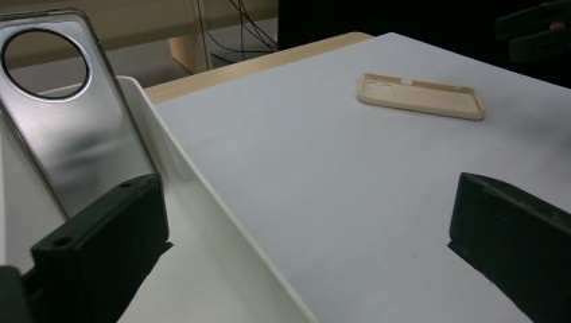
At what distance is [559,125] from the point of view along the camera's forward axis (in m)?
0.381

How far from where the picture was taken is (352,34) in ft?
2.302

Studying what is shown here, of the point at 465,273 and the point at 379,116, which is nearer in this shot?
the point at 465,273

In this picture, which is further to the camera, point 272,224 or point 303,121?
point 303,121

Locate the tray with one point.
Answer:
[202, 222]

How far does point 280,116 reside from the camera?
0.387 m

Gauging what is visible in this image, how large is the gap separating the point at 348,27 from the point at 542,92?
1067 millimetres

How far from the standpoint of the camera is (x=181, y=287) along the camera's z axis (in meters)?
0.212

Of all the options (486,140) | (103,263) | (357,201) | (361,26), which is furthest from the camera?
(361,26)

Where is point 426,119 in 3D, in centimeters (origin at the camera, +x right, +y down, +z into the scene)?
(18.8, -5.7, 38.8)

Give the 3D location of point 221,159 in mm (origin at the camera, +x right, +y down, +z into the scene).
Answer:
(-69, -3, 319)

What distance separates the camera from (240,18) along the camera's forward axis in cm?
171.8

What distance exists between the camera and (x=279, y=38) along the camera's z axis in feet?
5.193

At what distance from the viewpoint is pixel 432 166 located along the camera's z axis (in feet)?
1.046

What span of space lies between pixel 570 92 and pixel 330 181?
438 millimetres

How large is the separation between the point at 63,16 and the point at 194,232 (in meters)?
0.199

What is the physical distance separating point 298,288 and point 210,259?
0.072 meters

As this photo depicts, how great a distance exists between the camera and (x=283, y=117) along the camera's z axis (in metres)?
0.383
